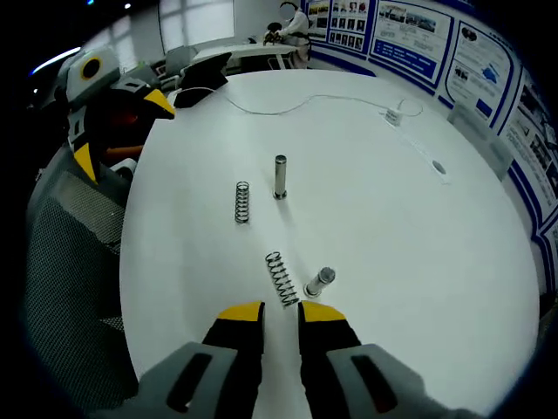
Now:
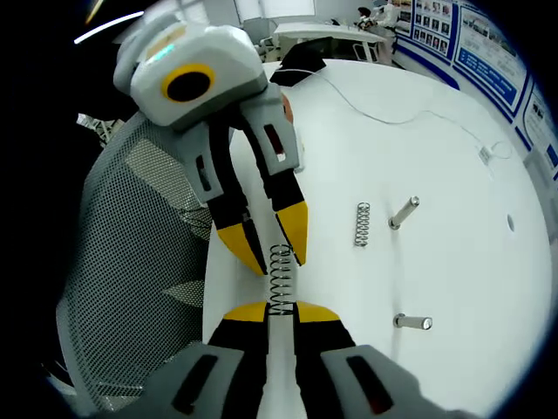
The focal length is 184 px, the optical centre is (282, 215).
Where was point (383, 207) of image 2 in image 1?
[266, 182]
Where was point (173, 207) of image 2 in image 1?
[101, 241]
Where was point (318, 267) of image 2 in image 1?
[205, 252]
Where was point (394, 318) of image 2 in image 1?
[304, 286]
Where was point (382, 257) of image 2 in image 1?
[271, 229]
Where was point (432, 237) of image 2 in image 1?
[332, 197]
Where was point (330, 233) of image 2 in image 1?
[212, 219]
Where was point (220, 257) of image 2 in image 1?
[126, 264]
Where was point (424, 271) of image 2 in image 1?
[329, 232]
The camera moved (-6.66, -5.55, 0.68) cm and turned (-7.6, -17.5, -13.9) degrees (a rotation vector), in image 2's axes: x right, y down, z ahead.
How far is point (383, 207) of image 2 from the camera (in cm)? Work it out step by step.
Match in image 1: (266, 182)
Lens distortion: too large to triangulate
Estimated depth ≈ 21.1 cm
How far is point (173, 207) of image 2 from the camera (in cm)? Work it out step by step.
Match in image 1: (101, 241)
Lens distortion: too large to triangulate
Estimated depth ≈ 34.2 cm
